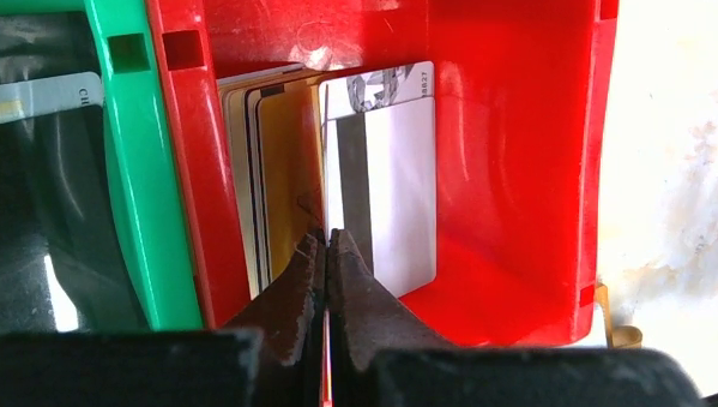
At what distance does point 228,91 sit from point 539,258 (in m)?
0.116

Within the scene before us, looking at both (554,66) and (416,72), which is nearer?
(554,66)

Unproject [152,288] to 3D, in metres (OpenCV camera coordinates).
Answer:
(-0.044, 0.018, 0.110)

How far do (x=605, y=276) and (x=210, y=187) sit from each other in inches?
10.22

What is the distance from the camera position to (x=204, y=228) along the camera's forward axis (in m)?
0.110

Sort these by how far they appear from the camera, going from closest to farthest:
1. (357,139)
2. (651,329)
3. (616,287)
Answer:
(357,139) < (616,287) < (651,329)

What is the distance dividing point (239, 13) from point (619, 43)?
18.7 centimetres

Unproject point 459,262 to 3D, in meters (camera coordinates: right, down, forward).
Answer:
(0.041, 0.024, 0.216)

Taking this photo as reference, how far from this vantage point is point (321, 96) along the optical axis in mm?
171

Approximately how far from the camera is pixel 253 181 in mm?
160

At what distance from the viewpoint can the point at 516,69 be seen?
0.548 ft

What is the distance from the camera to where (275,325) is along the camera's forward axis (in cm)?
8.1

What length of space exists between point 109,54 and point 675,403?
0.096 metres

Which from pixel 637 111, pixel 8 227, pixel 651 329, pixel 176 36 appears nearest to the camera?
pixel 176 36

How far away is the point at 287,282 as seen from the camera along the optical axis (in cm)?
10.2

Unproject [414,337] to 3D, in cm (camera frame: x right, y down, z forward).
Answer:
(0.8, 2.0, 7.8)

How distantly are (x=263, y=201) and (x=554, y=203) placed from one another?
93mm

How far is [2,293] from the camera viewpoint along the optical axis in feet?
0.509

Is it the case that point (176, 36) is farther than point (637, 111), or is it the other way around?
point (637, 111)

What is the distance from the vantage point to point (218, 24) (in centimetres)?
16.1

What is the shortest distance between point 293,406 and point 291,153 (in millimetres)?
124

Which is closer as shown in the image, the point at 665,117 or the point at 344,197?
the point at 344,197

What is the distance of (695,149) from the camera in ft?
0.987
